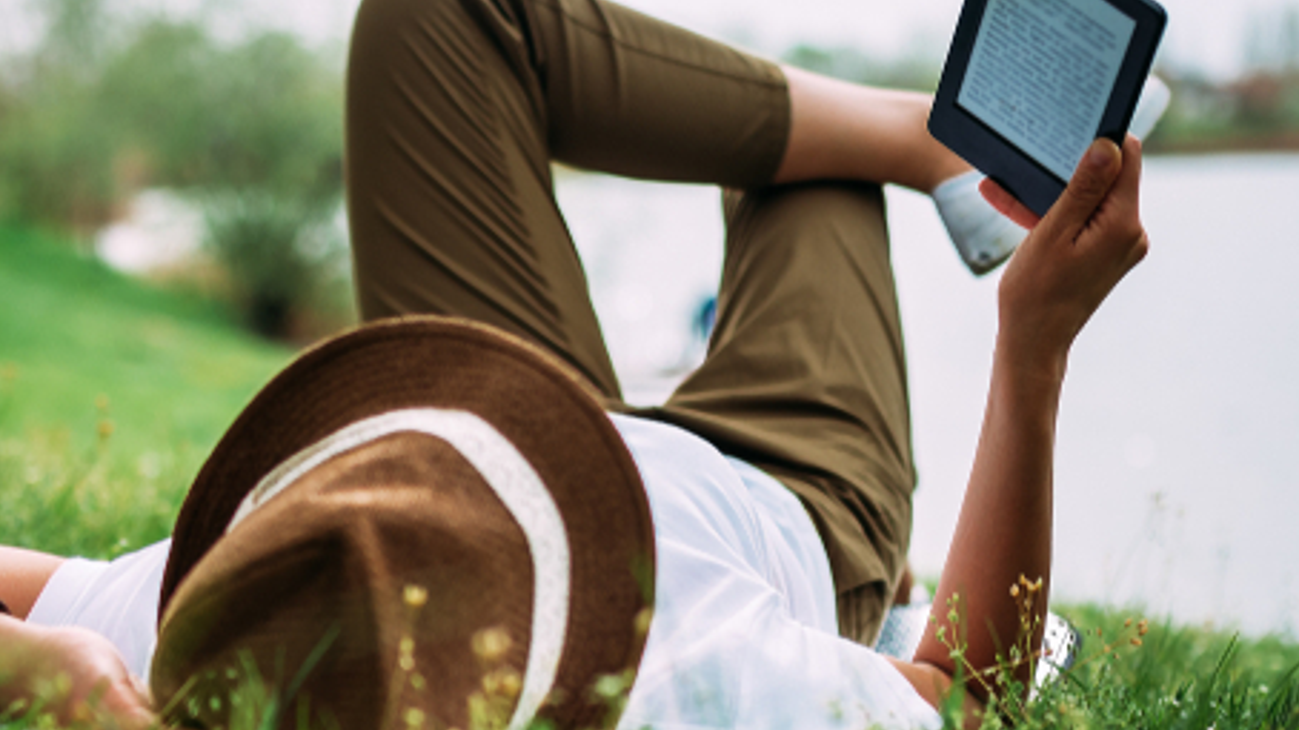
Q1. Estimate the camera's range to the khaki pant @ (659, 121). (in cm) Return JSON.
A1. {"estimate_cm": 132.2}

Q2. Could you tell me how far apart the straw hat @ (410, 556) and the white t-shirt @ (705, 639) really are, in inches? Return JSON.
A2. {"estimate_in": 7.2}

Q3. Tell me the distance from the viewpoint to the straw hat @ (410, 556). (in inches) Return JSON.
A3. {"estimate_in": 36.9}

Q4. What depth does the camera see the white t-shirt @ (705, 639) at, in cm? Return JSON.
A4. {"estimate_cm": 101.3}

